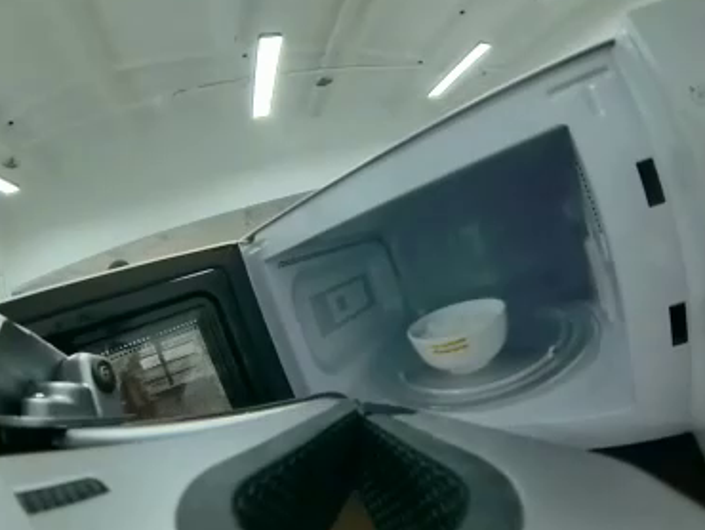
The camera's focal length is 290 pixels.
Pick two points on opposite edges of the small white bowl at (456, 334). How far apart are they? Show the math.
Actual size ≈ 8.3 cm
Edges: (417, 353), (508, 323)
Size in the image = √((508 − 417)² + (353 − 323)²) = 96 px
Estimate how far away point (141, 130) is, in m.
3.172
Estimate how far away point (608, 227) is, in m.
0.123
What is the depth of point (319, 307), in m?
0.358
